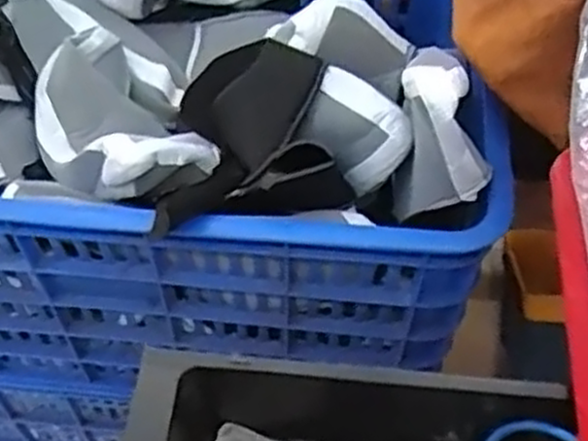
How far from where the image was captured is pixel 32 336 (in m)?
0.685

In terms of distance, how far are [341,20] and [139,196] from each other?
191mm

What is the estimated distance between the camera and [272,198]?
0.537 meters

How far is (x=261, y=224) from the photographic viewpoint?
1.682 feet

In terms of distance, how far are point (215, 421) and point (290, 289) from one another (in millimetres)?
238

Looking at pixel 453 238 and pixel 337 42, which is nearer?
pixel 453 238

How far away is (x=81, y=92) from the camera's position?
63.0 cm

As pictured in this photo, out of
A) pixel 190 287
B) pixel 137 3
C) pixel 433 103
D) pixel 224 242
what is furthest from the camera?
pixel 137 3

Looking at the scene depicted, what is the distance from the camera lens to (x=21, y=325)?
0.663 m

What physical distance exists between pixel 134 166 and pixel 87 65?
0.177 meters

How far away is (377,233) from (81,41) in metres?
0.317

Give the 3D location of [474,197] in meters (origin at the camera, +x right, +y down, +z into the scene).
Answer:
(0.118, -0.015, 0.503)

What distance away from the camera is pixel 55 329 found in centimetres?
66.5

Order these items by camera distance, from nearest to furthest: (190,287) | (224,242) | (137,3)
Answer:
(224,242), (190,287), (137,3)

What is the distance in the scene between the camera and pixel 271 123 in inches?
20.73

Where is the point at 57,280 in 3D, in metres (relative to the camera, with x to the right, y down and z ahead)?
(-0.187, 0.047, 0.598)

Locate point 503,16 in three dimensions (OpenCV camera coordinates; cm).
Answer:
(13.6, -13.3, 50.1)

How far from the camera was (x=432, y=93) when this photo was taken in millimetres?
470

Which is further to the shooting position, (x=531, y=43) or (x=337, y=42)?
(x=337, y=42)

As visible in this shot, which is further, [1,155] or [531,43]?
[1,155]

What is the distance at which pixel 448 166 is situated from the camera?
48.6 centimetres

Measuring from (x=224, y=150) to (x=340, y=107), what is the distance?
0.296 feet

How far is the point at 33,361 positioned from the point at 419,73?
465mm
